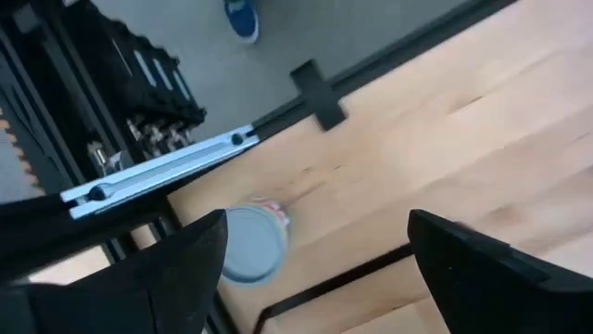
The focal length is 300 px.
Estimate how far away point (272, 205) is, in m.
0.268
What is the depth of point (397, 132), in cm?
26.8
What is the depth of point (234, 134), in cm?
27.6
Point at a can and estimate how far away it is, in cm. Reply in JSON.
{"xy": [258, 222], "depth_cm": 24.0}
